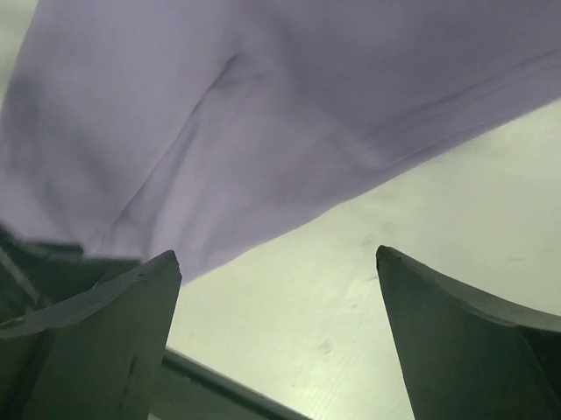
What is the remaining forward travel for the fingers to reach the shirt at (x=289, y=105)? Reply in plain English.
0.112 m.
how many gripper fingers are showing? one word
two
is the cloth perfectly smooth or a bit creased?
a bit creased
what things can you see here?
purple cloth, pale surface, dark gripper fingers
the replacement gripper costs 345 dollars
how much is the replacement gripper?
345 dollars
